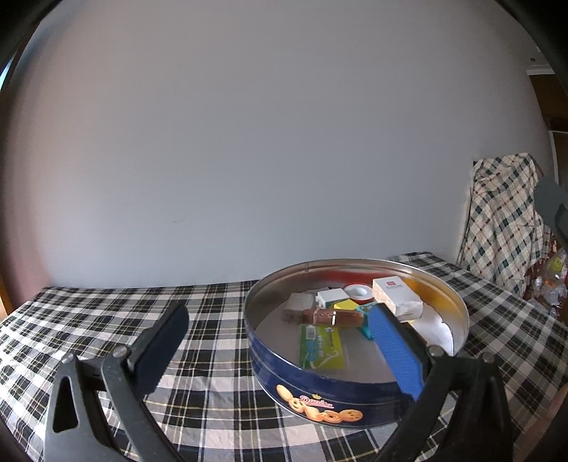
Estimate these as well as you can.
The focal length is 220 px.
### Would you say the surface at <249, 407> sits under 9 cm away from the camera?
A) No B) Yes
A

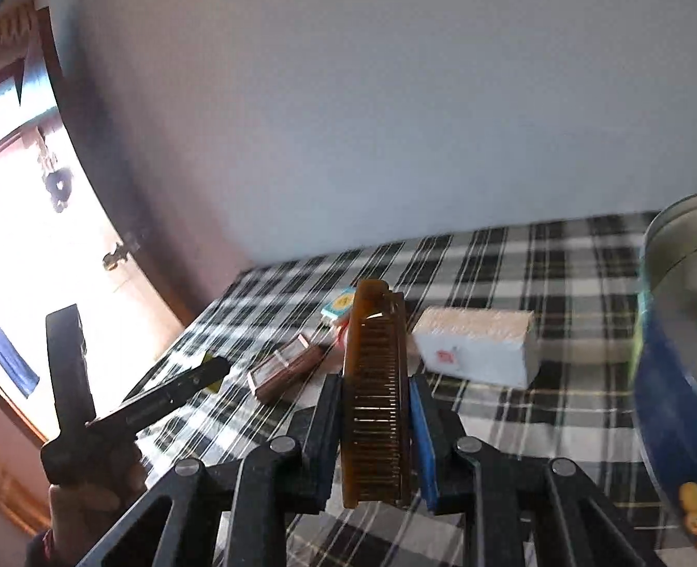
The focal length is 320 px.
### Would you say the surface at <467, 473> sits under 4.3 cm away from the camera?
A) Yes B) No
B

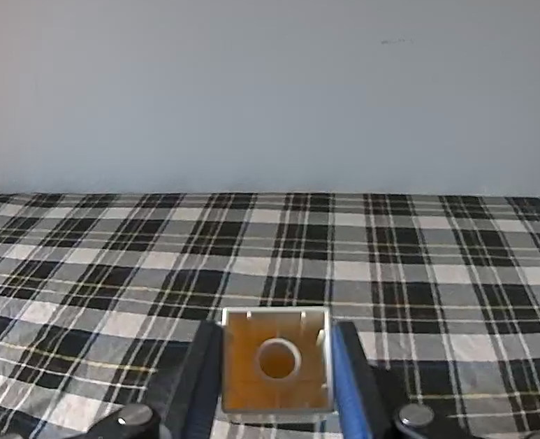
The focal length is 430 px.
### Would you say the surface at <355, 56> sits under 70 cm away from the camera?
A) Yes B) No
A

